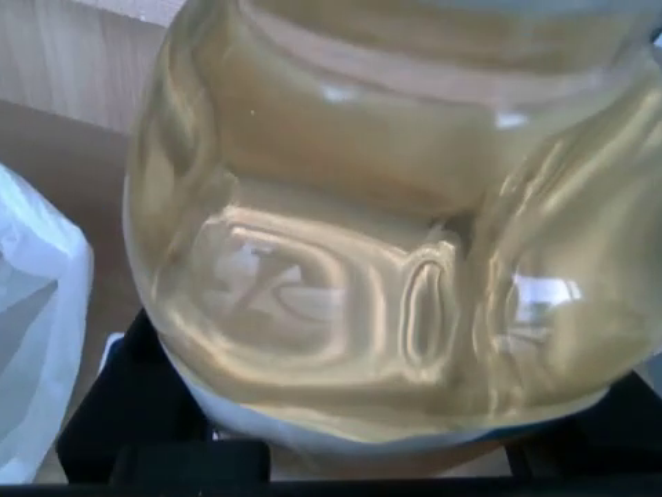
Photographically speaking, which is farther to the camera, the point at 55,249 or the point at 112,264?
the point at 112,264

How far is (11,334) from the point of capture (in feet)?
1.212

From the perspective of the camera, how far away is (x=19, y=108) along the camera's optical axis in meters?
0.541

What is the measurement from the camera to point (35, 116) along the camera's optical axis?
54.7cm

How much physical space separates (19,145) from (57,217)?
0.225 m

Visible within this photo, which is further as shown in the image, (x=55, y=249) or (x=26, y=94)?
(x=26, y=94)

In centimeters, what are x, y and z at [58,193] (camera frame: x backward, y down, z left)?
(-48.7, -6.2, 31.2)

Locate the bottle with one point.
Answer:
(413, 236)

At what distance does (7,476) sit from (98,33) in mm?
434

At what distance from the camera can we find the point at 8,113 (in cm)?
54.5

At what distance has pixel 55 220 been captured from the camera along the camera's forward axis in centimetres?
37.3

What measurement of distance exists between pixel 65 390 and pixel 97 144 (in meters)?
0.366

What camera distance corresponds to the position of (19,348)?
35.9 cm

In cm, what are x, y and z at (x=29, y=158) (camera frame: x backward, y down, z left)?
(-51.0, -10.9, 36.4)

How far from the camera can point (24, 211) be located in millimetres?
360

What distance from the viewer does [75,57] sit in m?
0.488

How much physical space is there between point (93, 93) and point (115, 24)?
9.8 centimetres
